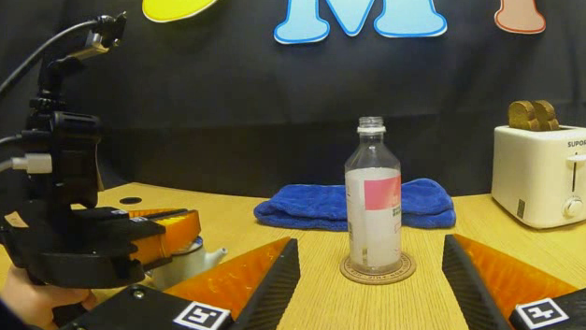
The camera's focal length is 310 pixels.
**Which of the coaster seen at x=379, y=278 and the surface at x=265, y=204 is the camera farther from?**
The surface at x=265, y=204.

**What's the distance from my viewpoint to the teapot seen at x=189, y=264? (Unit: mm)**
255 millimetres.

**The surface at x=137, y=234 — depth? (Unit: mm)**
198 millimetres.

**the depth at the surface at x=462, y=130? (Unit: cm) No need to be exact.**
51 centimetres.

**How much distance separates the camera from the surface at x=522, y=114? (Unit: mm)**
349 millimetres.

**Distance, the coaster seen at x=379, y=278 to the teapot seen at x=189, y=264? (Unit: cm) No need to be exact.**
19 centimetres.

